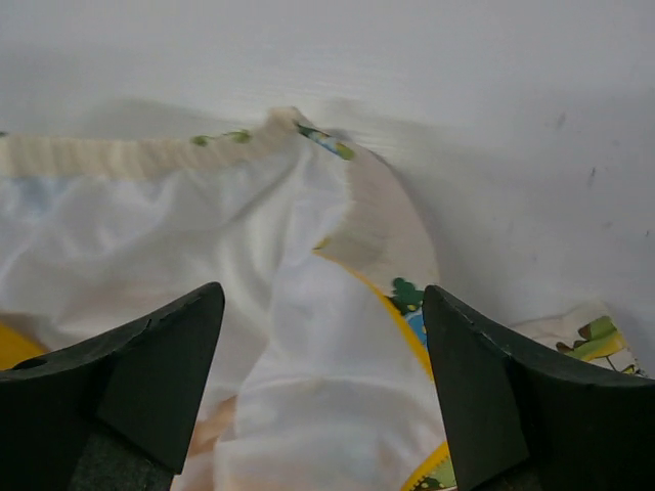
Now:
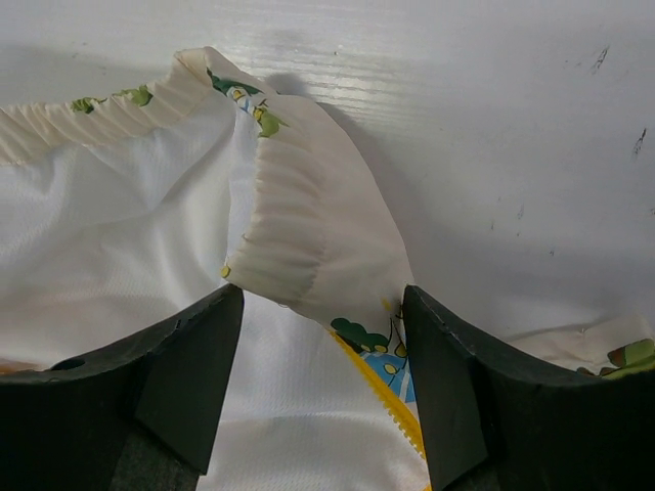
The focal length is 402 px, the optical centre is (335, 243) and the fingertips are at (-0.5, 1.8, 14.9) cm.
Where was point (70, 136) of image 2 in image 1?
[183, 162]
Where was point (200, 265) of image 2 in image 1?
[256, 269]
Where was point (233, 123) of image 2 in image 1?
[301, 159]
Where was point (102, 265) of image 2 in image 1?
[176, 266]
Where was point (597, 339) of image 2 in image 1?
[570, 321]
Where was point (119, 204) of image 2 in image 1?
[204, 214]
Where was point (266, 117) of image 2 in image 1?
[347, 150]
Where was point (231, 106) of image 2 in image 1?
[301, 147]
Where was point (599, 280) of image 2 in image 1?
[571, 279]
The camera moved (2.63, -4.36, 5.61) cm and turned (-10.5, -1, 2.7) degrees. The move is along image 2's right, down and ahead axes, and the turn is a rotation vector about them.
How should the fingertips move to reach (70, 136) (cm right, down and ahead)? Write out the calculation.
Same point in image 1: (183, 162)
Lens distortion: small
Without the rotation = (183, 162) rotated by (10.5, 1, -2.7) degrees = (177, 90)
Shift in x = 177 − 70 = 107 px
Pixels from centre = 177 − 335 = -158 px
Depth = (focal length × move right − pixels from centre × move ahead) ÷ shift = (402 × 2.63 − (-158) × 5.61) ÷ 107 = (1057.26 − (-886.38)) ÷ 107 = 1943.64 ÷ 107 = 18.2 cm
Right of the camera ≈ -12.2 cm
Down from the camera ≈ -4.9 cm
Offset = (right, down, depth) − fingertips = (-12.2, -4.9, 18.2) − (-0.5, 1.8, 14.9) = (-11.7, -6.7, 3.3) cm
Between the fingers? no
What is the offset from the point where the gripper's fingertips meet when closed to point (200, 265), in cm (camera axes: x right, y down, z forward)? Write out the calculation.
Same point in image 1: (256, 269)
Lens distortion: small
Without the rotation = (256, 269) rotated by (10.5, 1, -2.7) degrees = (263, 199)
Shift in y = 199 − 265 = -66 px
Pixels from centre = 199 − 243 = -44 px
Depth = (focal length × move down − pixels from centre × move ahead) ÷ shift = (402 × (-4.36) − (-44) × 5.61) ÷ (-66) = (-1752.72 − (-246.84)) ÷ (-66) = -1505.88 ÷ (-66) = 22.8 cm
Right of the camera = (x − centre x) × depth ÷ focal length = (200 − 335) × 22.8 ÷ 402 = -7.7 cm
Down from the camera = (y − centre y) × depth ÷ focal length = (265 − 243) × 22.8 ÷ 402 = 1.2 cm
Offset = (right, down, depth) − fingertips = (-7.7, 1.2, 22.8) − (-0.5, 1.8, 14.9) = (-7.2, -0.6, 7.9) cm
Between the fingers? no
